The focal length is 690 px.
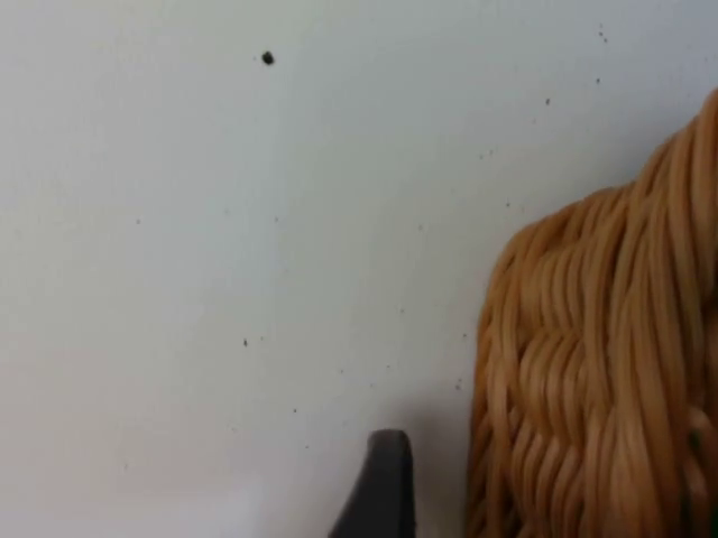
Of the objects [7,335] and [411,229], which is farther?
[411,229]

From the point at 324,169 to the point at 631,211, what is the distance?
0.056 meters

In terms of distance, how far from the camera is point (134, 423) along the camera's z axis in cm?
11.7

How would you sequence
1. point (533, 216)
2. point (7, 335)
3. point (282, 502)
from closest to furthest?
point (7, 335) → point (282, 502) → point (533, 216)

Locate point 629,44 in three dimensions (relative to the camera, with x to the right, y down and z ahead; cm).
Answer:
(6.8, -6.0, 17.6)

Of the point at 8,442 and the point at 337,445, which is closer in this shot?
the point at 8,442

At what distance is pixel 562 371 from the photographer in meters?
0.122

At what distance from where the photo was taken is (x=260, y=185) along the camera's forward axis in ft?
0.414

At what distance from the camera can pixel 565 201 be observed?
0.167 metres

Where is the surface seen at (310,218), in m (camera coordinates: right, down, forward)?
(-0.010, -0.012, 0.131)

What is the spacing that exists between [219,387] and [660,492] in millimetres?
74

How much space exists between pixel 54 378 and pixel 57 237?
0.074 feet

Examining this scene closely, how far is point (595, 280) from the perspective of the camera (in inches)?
4.62

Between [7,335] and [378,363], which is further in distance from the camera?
[378,363]

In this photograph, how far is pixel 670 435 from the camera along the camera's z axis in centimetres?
10.1

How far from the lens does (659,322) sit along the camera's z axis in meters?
0.104

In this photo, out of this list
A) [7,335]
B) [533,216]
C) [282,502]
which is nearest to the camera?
[7,335]

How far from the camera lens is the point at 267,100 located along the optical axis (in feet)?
0.414

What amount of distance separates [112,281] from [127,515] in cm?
4.0

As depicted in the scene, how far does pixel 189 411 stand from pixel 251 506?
0.022m

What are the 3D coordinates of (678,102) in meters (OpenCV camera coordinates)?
(0.085, -0.048, 0.187)

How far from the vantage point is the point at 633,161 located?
178 millimetres

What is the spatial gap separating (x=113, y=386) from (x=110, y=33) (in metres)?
0.058
